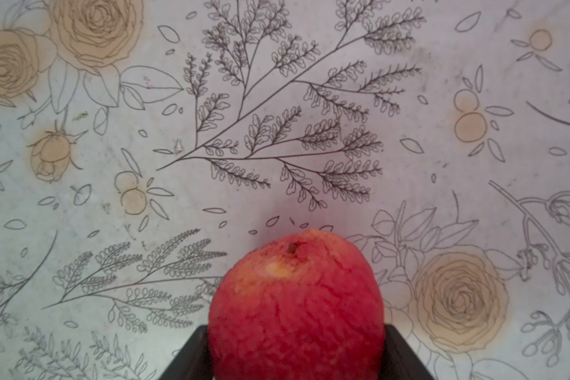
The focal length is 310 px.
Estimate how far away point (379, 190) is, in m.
0.12
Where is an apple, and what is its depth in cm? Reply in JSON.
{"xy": [297, 316], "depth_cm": 7.3}
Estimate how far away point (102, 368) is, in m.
0.13
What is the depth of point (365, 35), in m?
0.12
